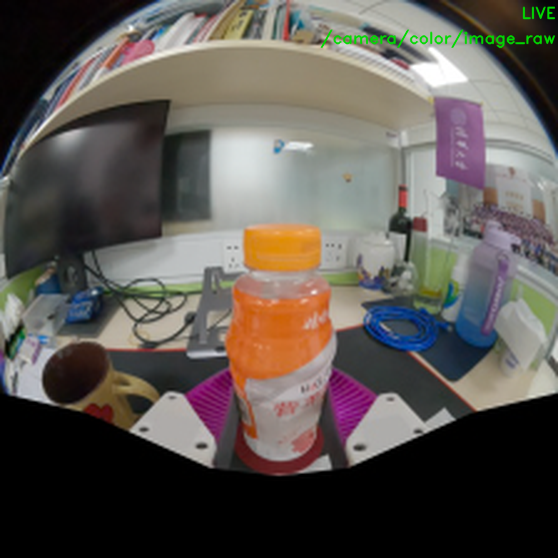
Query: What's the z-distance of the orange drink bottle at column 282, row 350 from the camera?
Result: 8.8 centimeters
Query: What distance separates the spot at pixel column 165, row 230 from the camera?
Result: 46.7 centimeters
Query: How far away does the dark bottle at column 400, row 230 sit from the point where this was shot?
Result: 52.6 centimeters
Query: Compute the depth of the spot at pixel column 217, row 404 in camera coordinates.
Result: 9.5 centimeters
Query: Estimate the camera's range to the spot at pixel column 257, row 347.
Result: 8.9 centimeters
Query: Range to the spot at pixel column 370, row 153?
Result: 52.3 centimeters
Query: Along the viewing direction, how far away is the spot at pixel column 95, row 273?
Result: 41.5 centimeters
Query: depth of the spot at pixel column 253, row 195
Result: 49.6 centimeters
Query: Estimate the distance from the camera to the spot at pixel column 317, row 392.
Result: 9.8 centimeters
